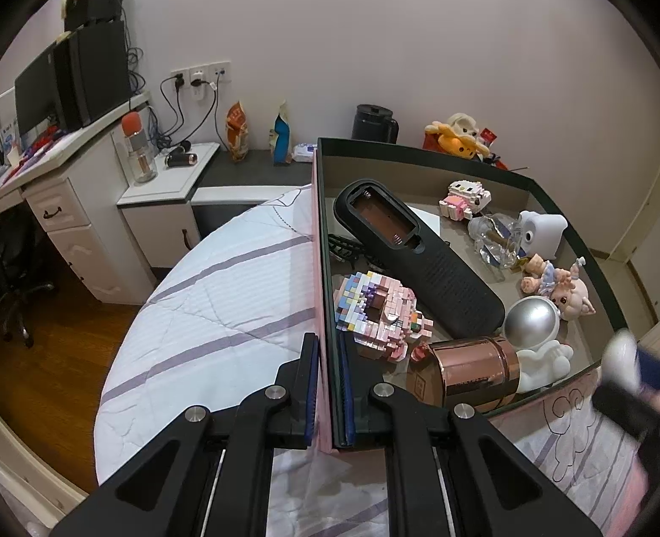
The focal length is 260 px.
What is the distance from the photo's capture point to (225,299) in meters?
0.169

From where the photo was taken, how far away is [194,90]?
723mm

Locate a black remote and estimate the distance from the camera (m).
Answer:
(416, 253), 0.168 m

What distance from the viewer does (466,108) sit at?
846 mm

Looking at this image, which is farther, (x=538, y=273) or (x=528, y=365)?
(x=538, y=273)

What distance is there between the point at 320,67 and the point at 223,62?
364 mm

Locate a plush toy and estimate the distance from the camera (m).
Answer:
[459, 134], 0.719 m

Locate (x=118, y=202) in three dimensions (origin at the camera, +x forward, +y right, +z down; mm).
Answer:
(669, -736, -235)

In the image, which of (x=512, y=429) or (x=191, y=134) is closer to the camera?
(x=512, y=429)

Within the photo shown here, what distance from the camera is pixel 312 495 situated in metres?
0.098

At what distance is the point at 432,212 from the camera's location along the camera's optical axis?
0.257 meters

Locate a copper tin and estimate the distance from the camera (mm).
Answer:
(476,372), 104 mm

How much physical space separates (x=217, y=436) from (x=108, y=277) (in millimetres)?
1070

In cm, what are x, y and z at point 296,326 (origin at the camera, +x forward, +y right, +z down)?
(16.4, -2.1, 3.7)

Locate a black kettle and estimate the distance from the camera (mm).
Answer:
(374, 124), 795 mm

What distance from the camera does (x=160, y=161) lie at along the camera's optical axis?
0.814 m

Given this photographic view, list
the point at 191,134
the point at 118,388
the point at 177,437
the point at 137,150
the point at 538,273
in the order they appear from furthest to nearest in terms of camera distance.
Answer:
the point at 191,134 > the point at 137,150 > the point at 538,273 > the point at 118,388 > the point at 177,437

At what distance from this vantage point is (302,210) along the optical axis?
23.9cm

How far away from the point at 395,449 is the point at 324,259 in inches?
3.61

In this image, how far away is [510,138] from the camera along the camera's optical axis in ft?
3.039

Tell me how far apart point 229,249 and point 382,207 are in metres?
0.123
